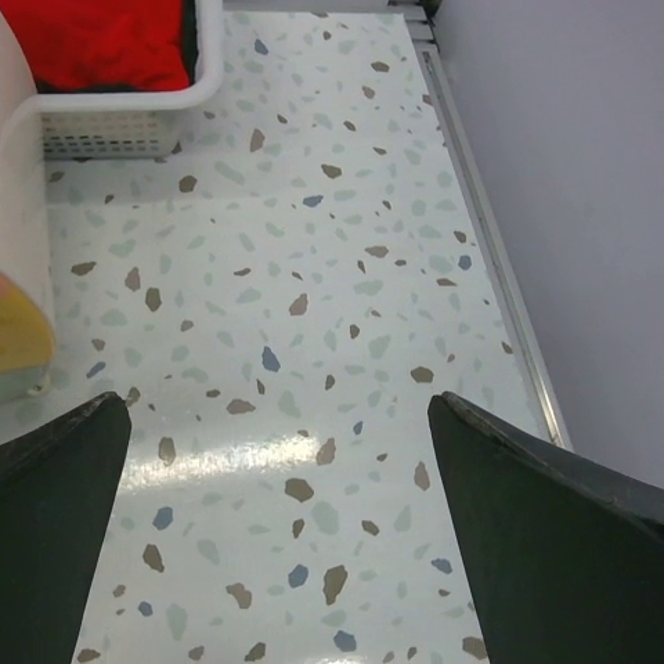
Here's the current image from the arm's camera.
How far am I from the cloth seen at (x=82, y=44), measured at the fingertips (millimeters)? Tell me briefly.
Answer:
The gap between the jaw tips and the cloth seen at (x=82, y=44) is about 342 millimeters.
